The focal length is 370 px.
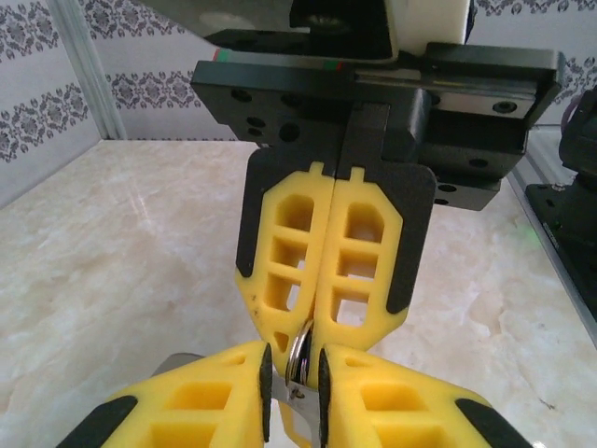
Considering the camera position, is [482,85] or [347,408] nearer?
[347,408]

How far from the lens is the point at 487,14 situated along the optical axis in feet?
1.76

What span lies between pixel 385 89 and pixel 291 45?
0.110 feet

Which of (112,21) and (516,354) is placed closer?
(516,354)

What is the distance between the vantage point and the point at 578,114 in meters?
0.31

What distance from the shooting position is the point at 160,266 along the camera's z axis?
0.40 meters

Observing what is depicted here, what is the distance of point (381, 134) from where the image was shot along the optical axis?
0.10 metres

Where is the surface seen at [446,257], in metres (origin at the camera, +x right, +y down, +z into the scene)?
(0.158, 0.031, 0.374)

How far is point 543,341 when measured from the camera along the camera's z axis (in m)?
0.29

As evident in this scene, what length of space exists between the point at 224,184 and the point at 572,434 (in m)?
0.46

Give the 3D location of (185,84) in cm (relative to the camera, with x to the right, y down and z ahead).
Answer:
(-20.5, -27.3, 70.1)

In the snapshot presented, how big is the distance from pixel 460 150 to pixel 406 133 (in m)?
0.03

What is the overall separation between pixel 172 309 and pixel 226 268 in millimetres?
69

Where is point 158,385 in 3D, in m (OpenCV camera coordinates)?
(-0.025, 0.030, 0.069)

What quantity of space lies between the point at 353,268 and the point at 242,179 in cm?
45.4

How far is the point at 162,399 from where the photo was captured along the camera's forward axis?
6.5 centimetres

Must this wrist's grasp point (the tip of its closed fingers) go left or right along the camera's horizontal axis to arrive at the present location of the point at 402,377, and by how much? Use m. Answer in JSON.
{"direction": "right", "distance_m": 0.021}

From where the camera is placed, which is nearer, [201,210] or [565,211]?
[565,211]

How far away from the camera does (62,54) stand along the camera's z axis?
0.67 meters

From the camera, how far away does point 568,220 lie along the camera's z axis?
1.206 ft

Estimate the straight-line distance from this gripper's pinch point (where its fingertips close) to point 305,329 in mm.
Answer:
12

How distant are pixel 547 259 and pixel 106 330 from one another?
426mm

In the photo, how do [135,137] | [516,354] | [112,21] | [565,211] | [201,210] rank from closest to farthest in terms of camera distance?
[516,354]
[565,211]
[201,210]
[112,21]
[135,137]

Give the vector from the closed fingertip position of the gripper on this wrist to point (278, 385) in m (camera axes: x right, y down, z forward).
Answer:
(-0.005, 0.012, 0.013)

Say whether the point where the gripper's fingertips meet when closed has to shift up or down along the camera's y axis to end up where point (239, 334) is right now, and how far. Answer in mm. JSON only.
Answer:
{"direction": "down", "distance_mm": 59}

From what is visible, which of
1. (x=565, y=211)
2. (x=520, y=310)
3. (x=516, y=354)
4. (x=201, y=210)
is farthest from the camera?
(x=201, y=210)

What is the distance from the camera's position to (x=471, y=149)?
4.46 inches
